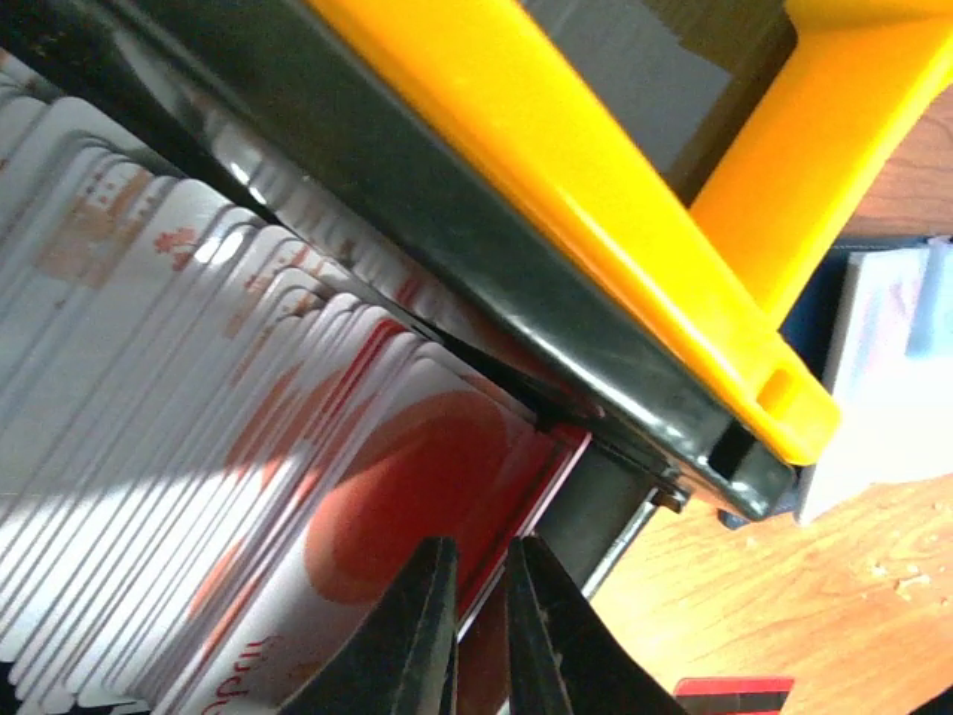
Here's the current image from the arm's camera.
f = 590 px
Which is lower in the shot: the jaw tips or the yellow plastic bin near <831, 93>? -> the jaw tips
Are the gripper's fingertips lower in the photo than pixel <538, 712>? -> no
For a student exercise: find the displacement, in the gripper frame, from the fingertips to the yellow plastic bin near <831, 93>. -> 3.4 inches right / 2.8 inches up / 3.4 inches forward
